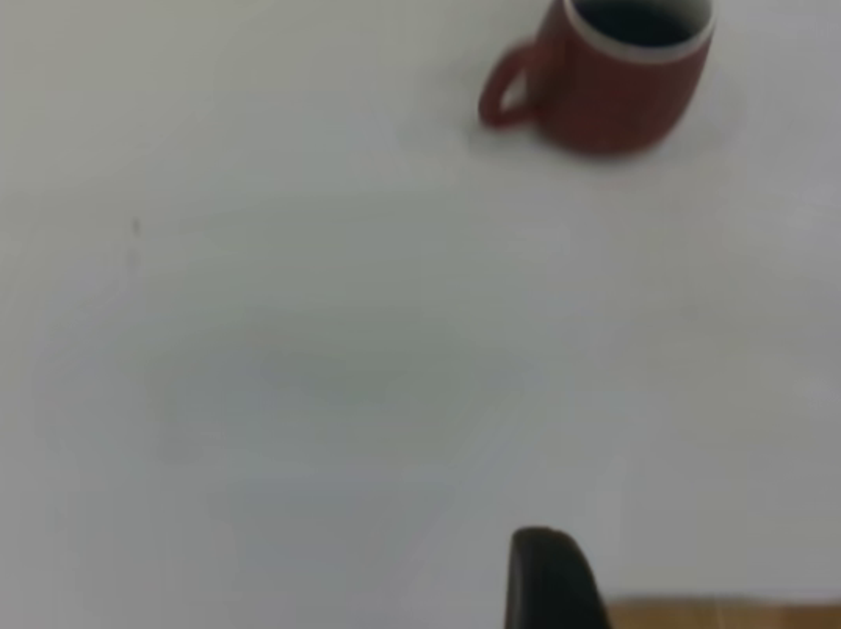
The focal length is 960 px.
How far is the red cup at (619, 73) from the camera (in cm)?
48.9
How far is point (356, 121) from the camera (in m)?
0.555
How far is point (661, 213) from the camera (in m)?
0.530
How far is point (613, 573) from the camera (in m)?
0.457
